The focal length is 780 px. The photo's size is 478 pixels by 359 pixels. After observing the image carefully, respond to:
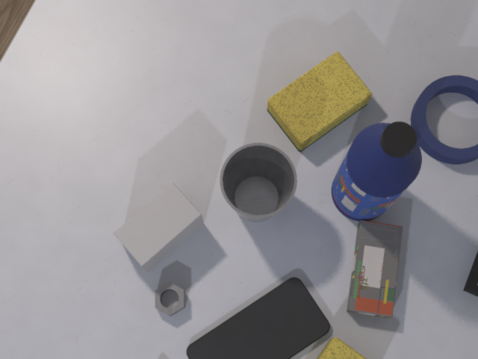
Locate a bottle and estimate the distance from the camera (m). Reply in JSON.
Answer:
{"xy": [376, 170], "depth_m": 0.725}

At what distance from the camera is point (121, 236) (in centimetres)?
83.2

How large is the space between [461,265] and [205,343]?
0.987 feet

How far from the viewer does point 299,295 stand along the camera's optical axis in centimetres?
86.6

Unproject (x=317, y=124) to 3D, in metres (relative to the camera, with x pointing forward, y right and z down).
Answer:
(0.884, 0.089, -0.062)

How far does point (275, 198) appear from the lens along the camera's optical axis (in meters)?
0.896

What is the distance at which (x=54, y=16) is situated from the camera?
0.953 m

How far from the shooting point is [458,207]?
0.898 metres

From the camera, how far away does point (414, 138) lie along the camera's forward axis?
68.6 centimetres

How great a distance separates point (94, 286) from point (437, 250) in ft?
1.281

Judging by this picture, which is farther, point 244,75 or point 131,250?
point 244,75

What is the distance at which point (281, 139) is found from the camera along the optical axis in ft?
3.007

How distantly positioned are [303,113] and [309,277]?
18.6 centimetres

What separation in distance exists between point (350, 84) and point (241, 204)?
18.6cm

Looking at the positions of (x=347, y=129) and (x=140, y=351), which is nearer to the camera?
(x=140, y=351)

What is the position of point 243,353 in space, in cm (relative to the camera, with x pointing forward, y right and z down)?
(85.2, 0.4, 19.0)

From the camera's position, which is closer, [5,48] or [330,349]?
[330,349]

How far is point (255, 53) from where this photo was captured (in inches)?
37.06
